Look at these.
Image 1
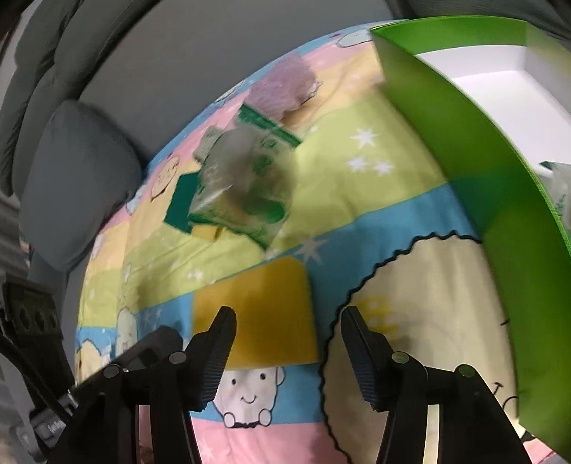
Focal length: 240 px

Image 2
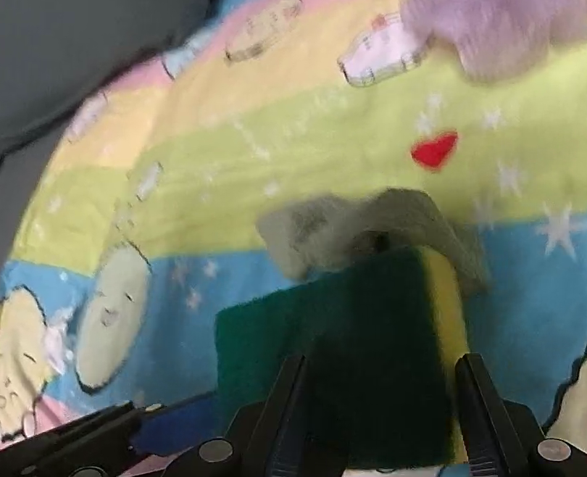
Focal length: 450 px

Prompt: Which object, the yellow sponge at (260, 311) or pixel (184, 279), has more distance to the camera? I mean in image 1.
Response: Of the pair the yellow sponge at (260, 311) and pixel (184, 279), the one farther out is pixel (184, 279).

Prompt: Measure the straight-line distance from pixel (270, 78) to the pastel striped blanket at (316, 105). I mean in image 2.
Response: Pixel (270, 78) and the pastel striped blanket at (316, 105) sit about 7.8cm from each other.

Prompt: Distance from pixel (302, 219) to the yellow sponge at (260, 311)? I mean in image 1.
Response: Taking depth into account, the yellow sponge at (260, 311) and pixel (302, 219) are 7.8cm apart.

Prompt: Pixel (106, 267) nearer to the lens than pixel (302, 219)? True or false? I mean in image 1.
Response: false

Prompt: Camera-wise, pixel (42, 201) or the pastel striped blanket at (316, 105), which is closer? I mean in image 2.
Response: Out of pixel (42, 201) and the pastel striped blanket at (316, 105), closest to the camera is the pastel striped blanket at (316, 105).

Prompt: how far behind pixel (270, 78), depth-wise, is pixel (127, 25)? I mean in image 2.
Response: Behind pixel (270, 78), at a greater camera distance, sits pixel (127, 25), by 15.0cm.

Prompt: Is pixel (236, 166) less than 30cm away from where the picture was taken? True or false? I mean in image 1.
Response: true

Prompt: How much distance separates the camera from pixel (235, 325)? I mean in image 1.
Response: Pixel (235, 325) appears at a camera distance of 11.0cm.

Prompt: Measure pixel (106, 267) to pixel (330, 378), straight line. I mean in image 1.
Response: The actual distance between pixel (106, 267) and pixel (330, 378) is close to 49.8cm.

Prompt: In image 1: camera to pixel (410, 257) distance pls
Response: The range from the camera to pixel (410, 257) is 12.8cm.

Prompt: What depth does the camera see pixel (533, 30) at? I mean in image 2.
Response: Pixel (533, 30) is at a depth of 17.7cm.

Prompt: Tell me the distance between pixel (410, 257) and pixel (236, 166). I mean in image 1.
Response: The straight-line distance between pixel (410, 257) and pixel (236, 166) is 12.4cm.

